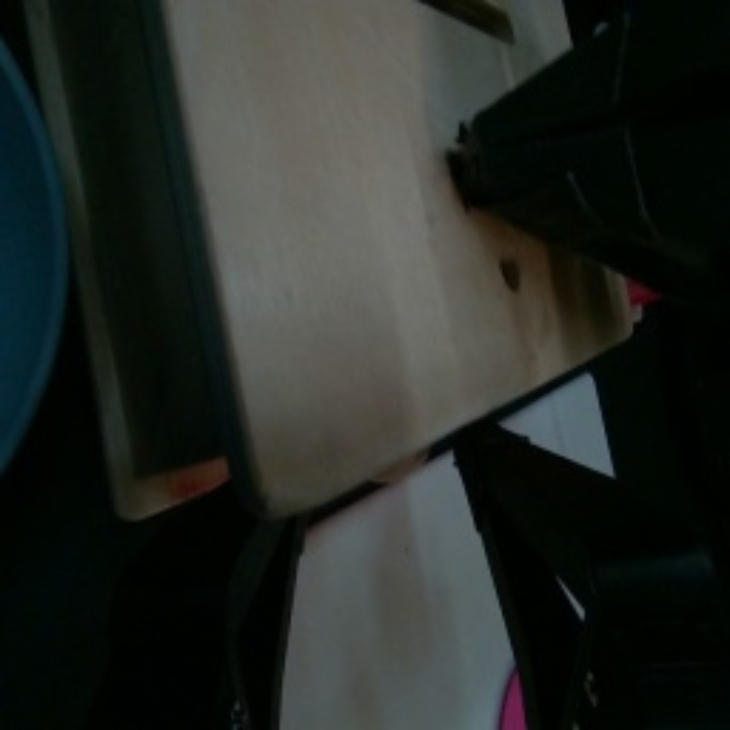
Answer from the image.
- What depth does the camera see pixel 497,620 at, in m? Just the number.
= 0.239
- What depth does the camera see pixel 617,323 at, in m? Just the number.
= 0.138
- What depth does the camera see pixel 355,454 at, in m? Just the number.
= 0.075
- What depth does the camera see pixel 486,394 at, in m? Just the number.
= 0.095
